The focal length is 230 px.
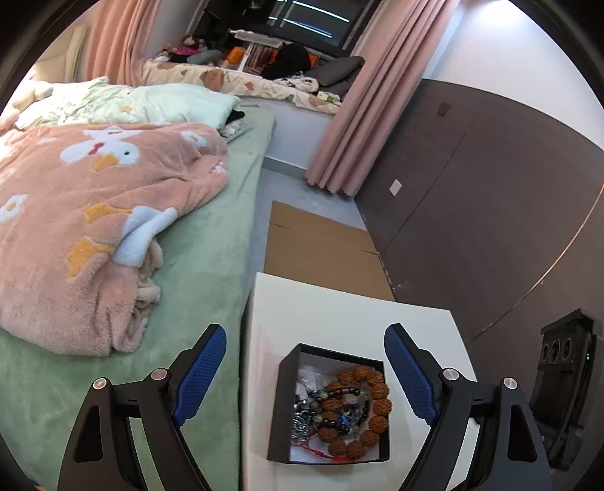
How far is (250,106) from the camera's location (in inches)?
46.85

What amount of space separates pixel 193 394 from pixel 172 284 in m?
0.226

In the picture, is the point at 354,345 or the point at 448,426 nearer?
the point at 448,426

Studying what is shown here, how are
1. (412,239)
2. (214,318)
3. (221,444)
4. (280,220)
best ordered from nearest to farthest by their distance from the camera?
(221,444) < (214,318) < (412,239) < (280,220)

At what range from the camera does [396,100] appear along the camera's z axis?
1183 millimetres

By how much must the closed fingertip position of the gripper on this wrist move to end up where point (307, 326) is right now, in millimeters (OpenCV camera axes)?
(5, 51, 170)

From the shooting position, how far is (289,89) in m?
1.243

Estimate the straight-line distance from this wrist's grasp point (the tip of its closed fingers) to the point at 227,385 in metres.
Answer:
0.148

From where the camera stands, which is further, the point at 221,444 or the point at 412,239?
the point at 412,239

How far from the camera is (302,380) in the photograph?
0.231 m

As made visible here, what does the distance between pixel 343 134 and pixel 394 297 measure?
42.18 inches

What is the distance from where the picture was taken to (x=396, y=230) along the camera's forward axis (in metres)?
1.252

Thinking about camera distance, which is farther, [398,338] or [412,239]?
[412,239]

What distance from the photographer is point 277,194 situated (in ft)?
4.723

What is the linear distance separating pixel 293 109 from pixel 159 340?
1.599m

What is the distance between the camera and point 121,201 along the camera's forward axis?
0.719 feet

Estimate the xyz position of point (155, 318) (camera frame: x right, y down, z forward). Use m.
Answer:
(-0.169, 0.063, 0.221)

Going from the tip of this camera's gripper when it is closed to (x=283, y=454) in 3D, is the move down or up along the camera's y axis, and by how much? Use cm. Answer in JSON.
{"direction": "down", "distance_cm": 11.5}

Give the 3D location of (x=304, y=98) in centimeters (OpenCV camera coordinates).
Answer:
(0.2, -110.5, 128.5)

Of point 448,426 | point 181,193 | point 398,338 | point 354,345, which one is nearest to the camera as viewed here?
point 448,426

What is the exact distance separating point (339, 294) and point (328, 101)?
4.924 feet

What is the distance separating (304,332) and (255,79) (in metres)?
1.596

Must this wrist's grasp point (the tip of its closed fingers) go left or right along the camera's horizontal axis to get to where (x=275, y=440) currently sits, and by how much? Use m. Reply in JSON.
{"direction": "left", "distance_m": 0.025}

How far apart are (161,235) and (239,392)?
0.249 meters

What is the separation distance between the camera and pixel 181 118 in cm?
50.4

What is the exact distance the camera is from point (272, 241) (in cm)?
110.3

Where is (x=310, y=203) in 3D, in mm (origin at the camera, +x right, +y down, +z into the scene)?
(40, -390, 1513)
